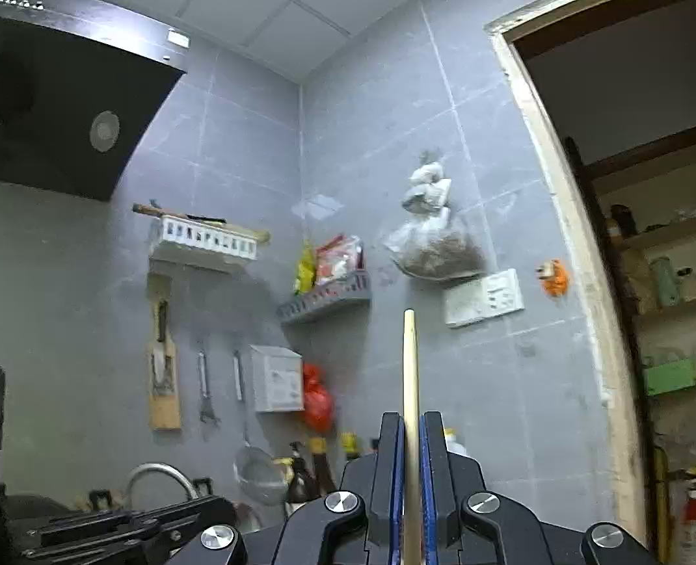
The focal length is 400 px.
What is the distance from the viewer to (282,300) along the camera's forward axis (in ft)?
3.688

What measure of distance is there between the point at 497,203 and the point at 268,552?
84.5 cm

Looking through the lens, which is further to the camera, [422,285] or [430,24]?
[430,24]

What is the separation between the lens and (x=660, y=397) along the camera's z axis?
54.93 inches

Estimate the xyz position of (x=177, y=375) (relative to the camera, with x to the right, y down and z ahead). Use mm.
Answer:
(-393, 200, 835)

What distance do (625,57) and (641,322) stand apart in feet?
4.193

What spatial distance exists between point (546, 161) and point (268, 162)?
2.793 feet

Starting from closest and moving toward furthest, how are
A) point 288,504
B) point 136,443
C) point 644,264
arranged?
point 136,443
point 288,504
point 644,264

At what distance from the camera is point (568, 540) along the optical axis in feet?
0.192

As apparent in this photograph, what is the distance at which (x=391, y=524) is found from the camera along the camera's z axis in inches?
2.70

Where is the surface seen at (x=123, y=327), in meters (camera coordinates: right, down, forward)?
(-0.497, 0.085, 0.777)

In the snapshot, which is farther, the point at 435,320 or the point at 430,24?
the point at 430,24

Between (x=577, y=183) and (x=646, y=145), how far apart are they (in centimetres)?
136.1

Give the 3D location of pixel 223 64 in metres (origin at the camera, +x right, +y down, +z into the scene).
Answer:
(-0.465, -0.779, 1.229)

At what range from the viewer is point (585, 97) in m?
1.576

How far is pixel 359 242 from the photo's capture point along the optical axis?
105.9cm

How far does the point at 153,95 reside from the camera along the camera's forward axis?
0.564 metres

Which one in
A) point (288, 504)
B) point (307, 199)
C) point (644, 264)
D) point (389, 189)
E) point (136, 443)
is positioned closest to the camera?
point (136, 443)

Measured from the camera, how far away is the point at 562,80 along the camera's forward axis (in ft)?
4.940

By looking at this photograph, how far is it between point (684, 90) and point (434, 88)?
4.913ft

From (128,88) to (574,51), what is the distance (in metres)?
1.649

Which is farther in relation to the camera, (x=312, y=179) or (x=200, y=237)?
(x=312, y=179)

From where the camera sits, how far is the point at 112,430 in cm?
68.3
